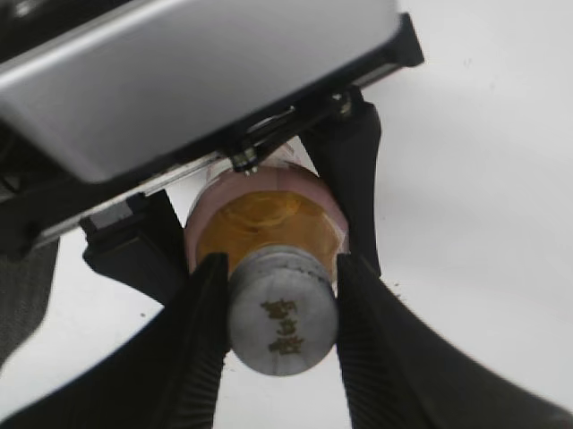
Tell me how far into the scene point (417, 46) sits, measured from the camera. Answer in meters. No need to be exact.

approximately 0.14 m

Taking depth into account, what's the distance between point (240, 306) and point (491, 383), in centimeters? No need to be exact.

approximately 5 cm

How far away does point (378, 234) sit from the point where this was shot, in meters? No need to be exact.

approximately 0.33 m

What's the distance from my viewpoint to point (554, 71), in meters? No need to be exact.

approximately 0.32 m

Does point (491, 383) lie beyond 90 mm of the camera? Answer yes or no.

no

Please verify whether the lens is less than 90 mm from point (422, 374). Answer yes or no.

yes

